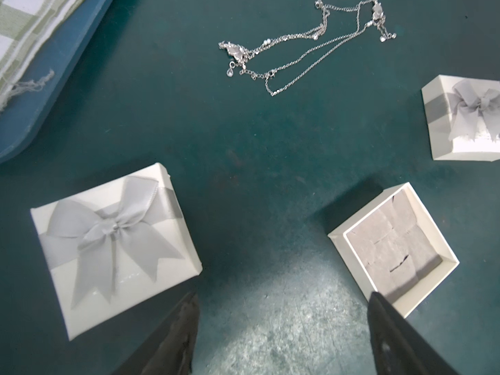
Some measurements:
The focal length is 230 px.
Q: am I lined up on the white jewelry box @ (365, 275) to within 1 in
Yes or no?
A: no
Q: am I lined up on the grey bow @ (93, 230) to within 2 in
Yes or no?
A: no
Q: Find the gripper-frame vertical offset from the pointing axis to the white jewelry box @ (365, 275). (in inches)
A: down by 1.9 in
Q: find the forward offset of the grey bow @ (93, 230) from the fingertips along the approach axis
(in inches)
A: ~1.7 in
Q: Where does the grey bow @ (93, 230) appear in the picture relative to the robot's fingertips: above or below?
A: above
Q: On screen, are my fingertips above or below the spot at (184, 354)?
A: above
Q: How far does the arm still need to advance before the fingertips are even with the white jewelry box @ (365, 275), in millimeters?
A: ~60 mm
